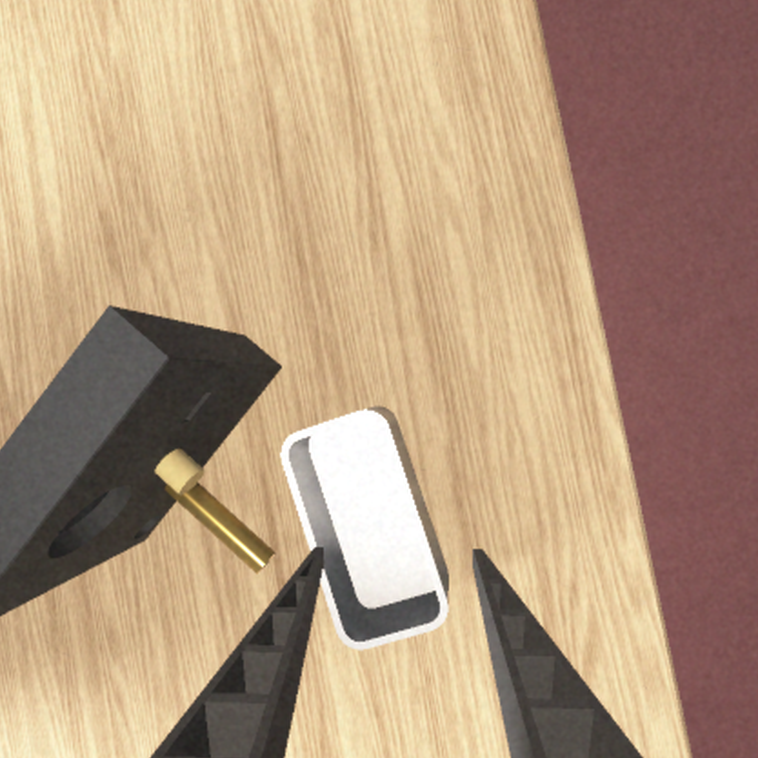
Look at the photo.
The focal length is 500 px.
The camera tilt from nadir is 8°.
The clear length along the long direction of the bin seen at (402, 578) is 0.079 m.
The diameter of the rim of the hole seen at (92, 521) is 0.030 m.
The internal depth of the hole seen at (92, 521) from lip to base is 0.008 m.
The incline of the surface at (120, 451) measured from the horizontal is 90°.
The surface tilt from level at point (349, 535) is 1°.
